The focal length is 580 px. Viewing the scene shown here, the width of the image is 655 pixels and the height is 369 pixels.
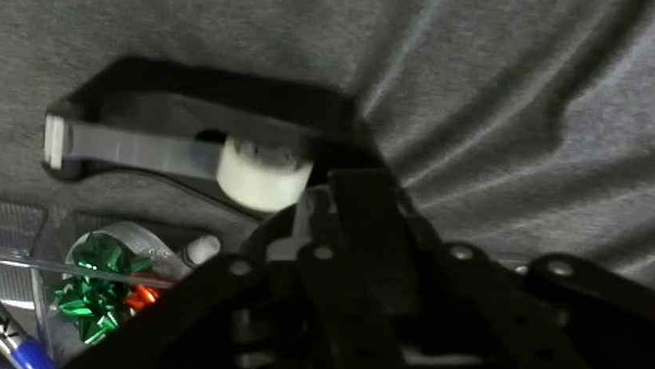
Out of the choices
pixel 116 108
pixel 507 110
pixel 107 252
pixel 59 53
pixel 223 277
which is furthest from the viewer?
pixel 107 252

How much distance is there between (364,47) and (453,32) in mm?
41

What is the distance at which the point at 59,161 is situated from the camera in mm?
252

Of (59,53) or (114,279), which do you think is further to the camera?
(114,279)

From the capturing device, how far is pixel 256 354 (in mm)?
122

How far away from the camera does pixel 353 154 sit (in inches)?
10.04

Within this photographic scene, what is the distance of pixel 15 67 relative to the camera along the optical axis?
27.9 centimetres

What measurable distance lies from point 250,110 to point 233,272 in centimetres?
14.2

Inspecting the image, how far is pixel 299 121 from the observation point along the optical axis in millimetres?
250

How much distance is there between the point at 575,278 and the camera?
12.6 cm

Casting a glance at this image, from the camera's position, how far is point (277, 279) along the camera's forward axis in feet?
0.398

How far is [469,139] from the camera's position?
0.312 meters

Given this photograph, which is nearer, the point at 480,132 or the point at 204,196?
the point at 204,196

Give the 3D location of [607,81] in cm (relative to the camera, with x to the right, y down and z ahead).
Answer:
(13.0, -4.9, 29.2)

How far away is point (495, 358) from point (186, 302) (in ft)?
0.173

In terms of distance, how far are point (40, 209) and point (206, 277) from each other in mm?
273

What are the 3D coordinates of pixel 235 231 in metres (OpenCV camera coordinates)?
(-0.057, 0.029, 0.354)

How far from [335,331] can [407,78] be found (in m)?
0.211

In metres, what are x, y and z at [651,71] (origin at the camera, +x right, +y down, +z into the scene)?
(0.149, -0.053, 0.290)

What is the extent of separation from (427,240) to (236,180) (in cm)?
13.1

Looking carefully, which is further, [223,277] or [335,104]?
[335,104]

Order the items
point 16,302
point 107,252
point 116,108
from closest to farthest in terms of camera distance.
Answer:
1. point 116,108
2. point 107,252
3. point 16,302

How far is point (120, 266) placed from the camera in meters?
0.328
